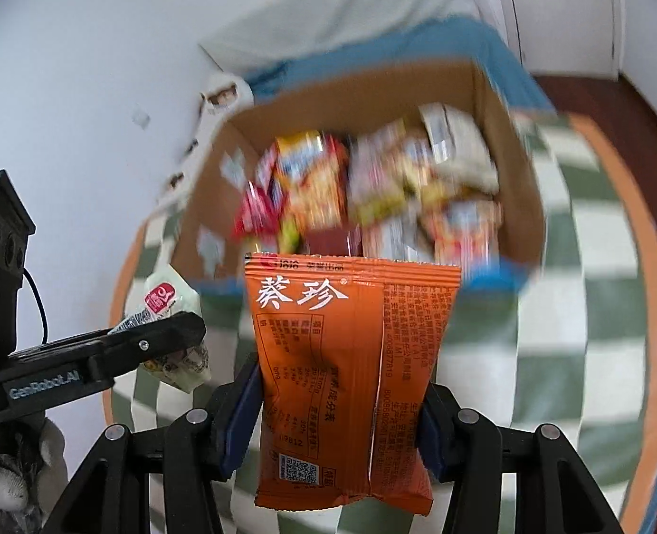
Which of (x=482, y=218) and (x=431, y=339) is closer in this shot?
(x=431, y=339)

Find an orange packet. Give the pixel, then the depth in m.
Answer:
[348, 370], 0.089 m

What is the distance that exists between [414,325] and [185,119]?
170.3cm

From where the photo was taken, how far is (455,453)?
6.4cm

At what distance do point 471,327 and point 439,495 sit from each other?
0.588 ft

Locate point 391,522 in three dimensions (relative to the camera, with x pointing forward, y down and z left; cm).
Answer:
(22.0, 26.9, -6.6)

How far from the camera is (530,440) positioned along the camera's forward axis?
0.201 ft

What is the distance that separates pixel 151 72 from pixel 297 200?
1505 millimetres

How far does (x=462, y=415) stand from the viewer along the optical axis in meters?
0.074

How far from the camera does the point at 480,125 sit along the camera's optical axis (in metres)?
0.307

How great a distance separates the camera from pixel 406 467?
0.285ft

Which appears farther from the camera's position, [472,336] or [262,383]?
[472,336]

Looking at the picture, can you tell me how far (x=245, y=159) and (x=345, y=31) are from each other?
4.839 feet

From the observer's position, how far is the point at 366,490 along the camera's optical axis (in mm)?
88

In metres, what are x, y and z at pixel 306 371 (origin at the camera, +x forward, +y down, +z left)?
(0.092, 0.034, 0.007)

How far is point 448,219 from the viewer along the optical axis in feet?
0.907

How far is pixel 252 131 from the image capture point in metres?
0.410

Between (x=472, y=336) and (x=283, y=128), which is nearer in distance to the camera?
(x=472, y=336)
